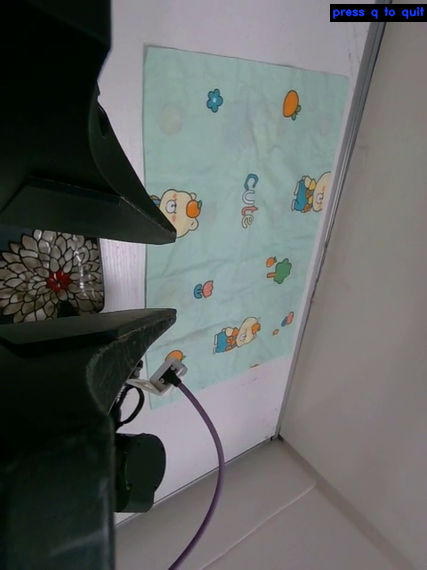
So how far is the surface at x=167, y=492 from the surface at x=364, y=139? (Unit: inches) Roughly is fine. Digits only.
34
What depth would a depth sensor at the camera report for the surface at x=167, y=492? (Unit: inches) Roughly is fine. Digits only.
32
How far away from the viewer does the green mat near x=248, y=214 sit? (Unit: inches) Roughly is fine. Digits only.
22
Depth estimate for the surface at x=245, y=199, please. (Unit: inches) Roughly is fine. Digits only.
21
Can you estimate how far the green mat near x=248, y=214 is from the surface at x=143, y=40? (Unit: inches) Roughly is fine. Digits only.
11
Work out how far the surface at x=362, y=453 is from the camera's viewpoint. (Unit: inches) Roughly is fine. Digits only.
31
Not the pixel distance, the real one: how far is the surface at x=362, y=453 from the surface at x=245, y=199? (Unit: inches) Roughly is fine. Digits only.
25
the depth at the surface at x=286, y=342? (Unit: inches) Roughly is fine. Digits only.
31
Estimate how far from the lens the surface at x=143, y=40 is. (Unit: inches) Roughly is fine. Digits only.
15
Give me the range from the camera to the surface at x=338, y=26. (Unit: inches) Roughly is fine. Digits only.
20
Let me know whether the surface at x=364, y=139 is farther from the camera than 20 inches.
yep
